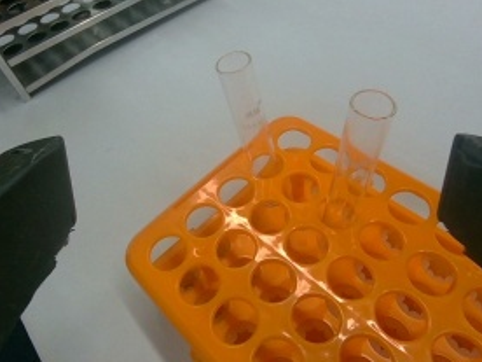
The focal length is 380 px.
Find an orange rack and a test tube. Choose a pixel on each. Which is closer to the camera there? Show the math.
Orange rack: at (276, 287), depth ≈ 16.1 cm
Test tube: at (371, 112), depth ≈ 12.7 cm
Depths: 12.7 < 16.1
Closer: test tube
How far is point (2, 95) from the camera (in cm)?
37.1
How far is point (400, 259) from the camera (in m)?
0.156
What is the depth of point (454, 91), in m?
0.282
